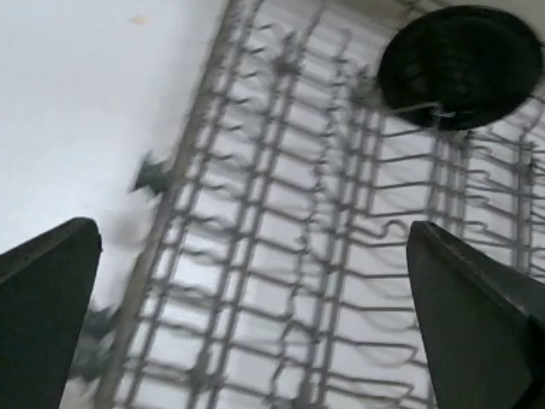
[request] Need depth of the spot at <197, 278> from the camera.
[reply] 43.5 cm.
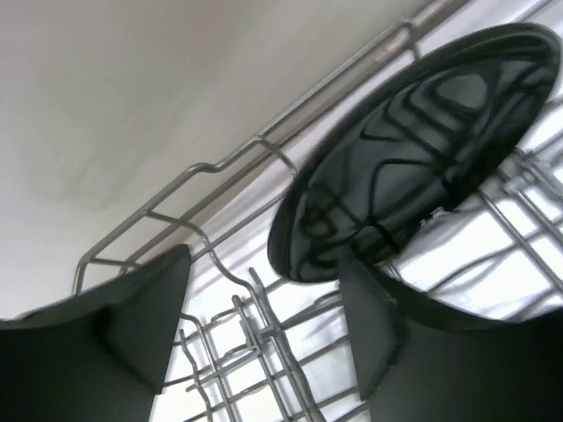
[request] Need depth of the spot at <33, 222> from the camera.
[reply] 22.1 cm.
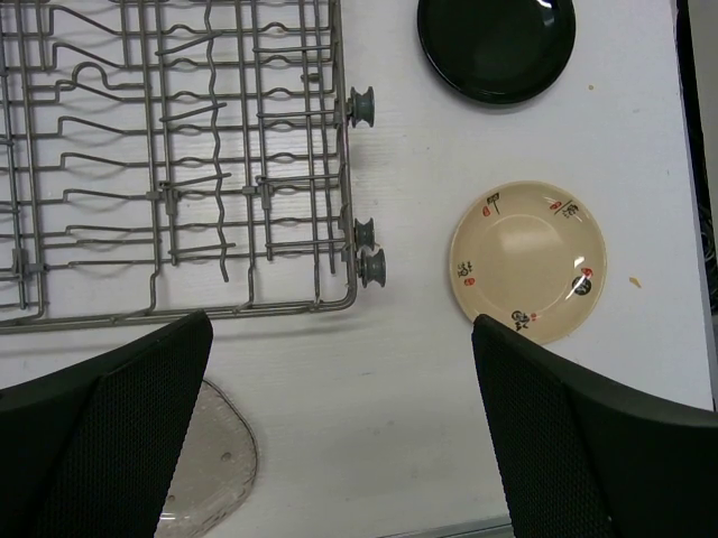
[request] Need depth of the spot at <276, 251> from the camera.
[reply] 39.6 cm.
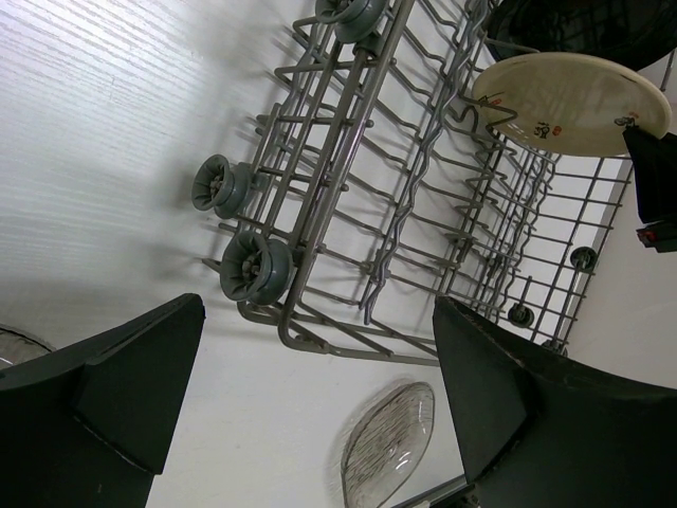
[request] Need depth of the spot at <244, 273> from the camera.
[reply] 17.3 cm.
